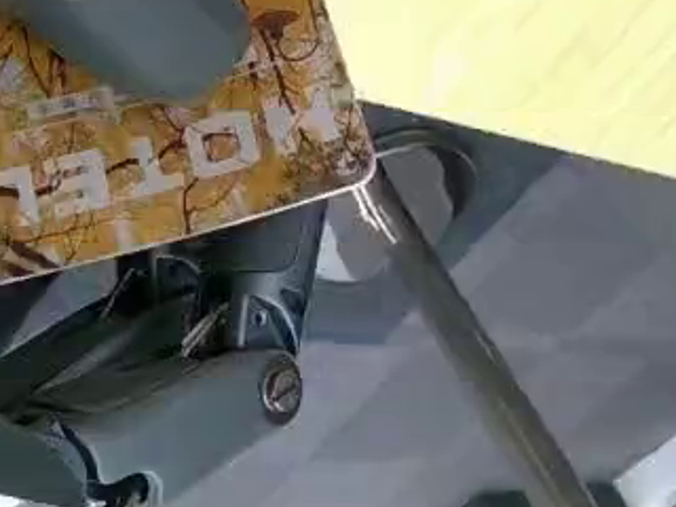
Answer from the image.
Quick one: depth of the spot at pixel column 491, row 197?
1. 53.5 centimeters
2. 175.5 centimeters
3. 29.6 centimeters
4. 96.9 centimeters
2
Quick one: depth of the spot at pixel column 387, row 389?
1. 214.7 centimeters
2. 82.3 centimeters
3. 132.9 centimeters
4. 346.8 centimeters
1
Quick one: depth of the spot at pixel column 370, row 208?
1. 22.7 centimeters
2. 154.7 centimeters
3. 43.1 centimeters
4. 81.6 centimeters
2
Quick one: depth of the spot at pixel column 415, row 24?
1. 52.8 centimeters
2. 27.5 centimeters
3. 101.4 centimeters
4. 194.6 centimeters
2
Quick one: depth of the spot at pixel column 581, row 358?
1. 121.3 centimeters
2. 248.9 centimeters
2
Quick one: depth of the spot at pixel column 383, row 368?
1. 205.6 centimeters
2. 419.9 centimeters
1
